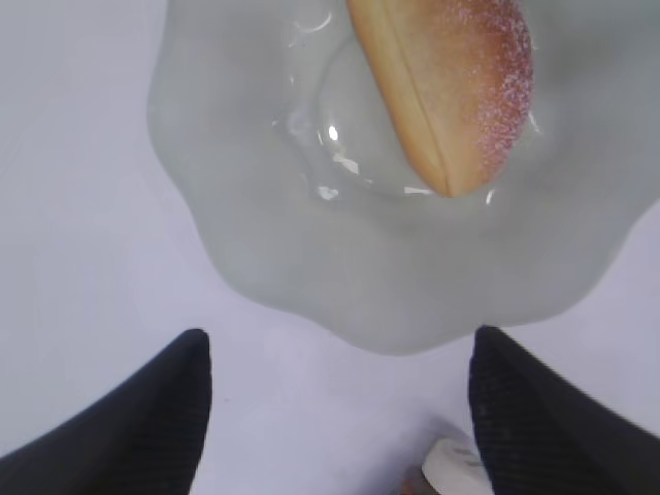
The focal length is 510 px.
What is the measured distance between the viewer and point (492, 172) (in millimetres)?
207

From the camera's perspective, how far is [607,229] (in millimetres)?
210

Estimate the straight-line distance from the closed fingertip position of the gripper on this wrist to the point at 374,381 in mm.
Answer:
157

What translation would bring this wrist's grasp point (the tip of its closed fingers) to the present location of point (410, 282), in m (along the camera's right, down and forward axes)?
(0.034, -0.008, 0.111)

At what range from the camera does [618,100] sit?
217 mm

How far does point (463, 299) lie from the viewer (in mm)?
221

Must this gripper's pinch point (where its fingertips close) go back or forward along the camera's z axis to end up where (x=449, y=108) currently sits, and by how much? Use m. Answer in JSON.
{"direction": "forward", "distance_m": 0.073}

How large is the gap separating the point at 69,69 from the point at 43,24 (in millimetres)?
28

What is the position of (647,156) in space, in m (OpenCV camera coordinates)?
(0.128, -0.030, 0.207)

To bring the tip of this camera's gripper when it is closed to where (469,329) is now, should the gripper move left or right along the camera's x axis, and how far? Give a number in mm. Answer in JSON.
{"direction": "right", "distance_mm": 55}

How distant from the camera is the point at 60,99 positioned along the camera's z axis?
0.274 meters

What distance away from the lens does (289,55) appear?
0.248 m

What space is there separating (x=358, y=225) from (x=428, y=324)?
0.202ft

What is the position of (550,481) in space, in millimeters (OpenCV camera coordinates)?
(34, 39, 80)

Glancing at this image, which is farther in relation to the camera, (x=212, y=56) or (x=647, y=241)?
(x=647, y=241)

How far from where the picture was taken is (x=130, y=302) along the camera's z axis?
0.279 meters

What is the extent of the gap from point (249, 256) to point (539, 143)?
148 millimetres

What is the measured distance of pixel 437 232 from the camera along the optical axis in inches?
9.89

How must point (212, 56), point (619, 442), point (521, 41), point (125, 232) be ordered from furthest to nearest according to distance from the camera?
1. point (125, 232)
2. point (212, 56)
3. point (521, 41)
4. point (619, 442)

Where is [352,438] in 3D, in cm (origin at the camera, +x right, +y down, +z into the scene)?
(1.2, 11.1, 27.2)

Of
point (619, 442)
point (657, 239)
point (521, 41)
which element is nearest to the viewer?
point (619, 442)

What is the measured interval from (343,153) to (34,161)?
169mm

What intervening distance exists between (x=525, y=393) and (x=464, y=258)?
15.3cm

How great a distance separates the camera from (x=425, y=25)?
0.191m

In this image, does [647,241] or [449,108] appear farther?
[647,241]

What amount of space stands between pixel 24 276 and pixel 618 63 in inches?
12.36

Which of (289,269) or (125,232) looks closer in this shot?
(289,269)
